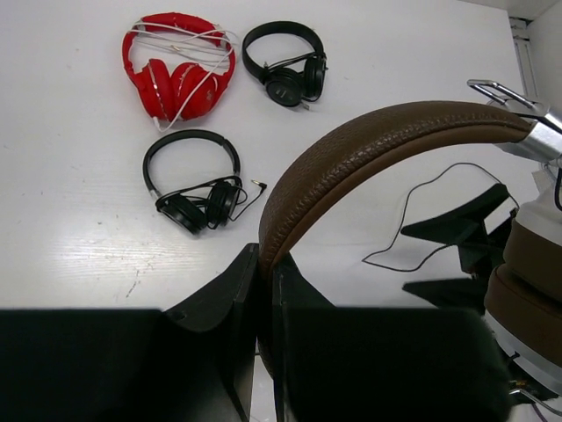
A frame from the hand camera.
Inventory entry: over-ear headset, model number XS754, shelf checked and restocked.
Which has the lower depth value, pixel (105, 275) or the point seen at (531, 255)?
=> The point seen at (531, 255).
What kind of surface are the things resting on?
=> A smooth, shiny white surface
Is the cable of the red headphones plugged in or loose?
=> Loose
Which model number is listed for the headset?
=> XS754
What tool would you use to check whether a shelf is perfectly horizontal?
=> A spirit level
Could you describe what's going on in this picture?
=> Several pairs of headphones are laid out on a pale, shiny surface, including a red pair, black pairs and a large brown and silver pair close to the camera. Dark gripper fingers reach in from the bottom edge, around the brown headband.
Tell me the distance between the camera and pixel (352, 265).
=> Around 595 millimetres.
Please report the distance between the lens and pixel (367, 251).
=> Around 608 millimetres.
